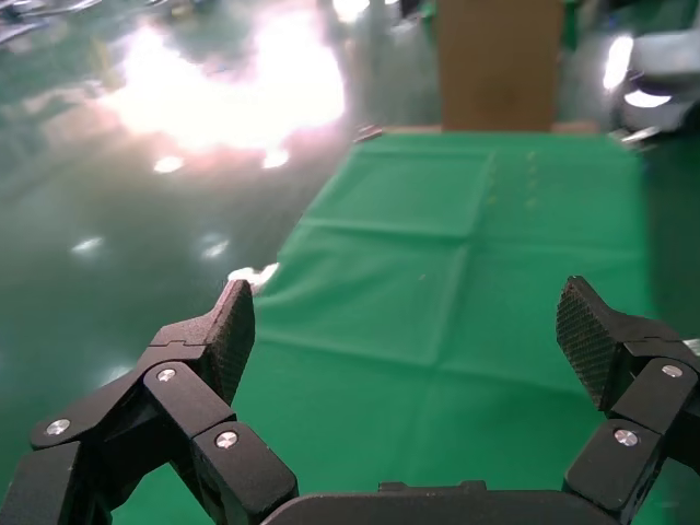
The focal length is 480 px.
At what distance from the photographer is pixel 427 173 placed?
105.0cm

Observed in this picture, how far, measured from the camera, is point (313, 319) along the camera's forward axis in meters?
0.780

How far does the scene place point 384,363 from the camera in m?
0.701

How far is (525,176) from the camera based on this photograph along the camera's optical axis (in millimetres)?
997

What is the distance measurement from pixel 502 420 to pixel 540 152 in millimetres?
677

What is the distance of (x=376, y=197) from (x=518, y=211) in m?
0.292

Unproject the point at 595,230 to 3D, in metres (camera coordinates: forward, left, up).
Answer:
(0.843, -0.448, 0.059)

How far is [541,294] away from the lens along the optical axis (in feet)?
2.481

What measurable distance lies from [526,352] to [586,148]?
1.971 feet

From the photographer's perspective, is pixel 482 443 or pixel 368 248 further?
pixel 368 248

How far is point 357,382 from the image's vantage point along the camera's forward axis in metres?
0.678

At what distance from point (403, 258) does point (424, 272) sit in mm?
54

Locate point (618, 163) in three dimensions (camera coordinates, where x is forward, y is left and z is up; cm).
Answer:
(98.7, -57.5, 21.2)

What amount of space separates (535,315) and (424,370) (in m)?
0.199

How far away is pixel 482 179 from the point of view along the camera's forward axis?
100.4cm

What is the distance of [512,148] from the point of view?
3.554 ft

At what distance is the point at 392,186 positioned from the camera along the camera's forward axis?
103.1cm

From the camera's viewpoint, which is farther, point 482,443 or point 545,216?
point 545,216

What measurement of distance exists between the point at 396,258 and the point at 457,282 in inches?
4.89

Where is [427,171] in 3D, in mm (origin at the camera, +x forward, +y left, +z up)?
(1059, -174, 204)

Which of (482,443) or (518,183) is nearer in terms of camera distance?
(482,443)
